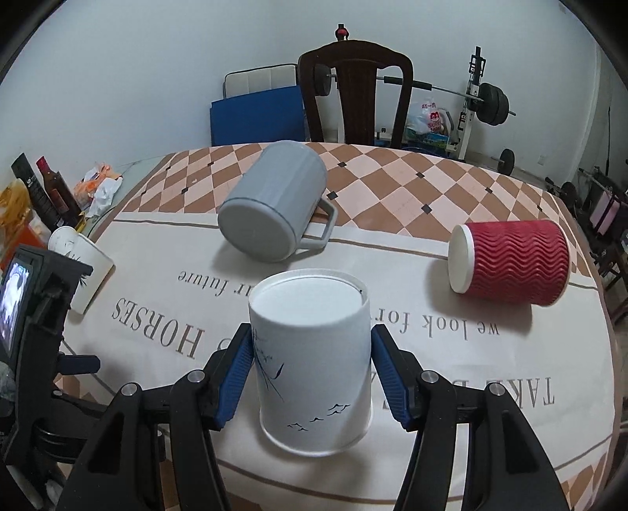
Based on this photo, what's the distance between the spot at (451, 138) and the spot at (482, 383)? Report lengths in metres. about 2.127 m
Between the spot at (164, 363) and the spot at (482, 383), which is further from where the shot was taken? the spot at (164, 363)
Any idea how far the spot at (297, 113) is from the spot at (164, 363)? Report lengths in metres. about 1.111 m
Which is the far one, the spot at (297, 113) or the spot at (287, 222)? the spot at (297, 113)
Give me the range from the camera to the spot at (294, 214). Report lengths in metres. about 0.203 m
Going by depth from the camera, is the spot at (451, 138) the nearer one relative to the spot at (381, 469)? Write 1 for yes and 0 for no. 0
What's the straight distance from the spot at (381, 469) over to the spot at (287, 222)? Report lengths in metres. about 0.208 m
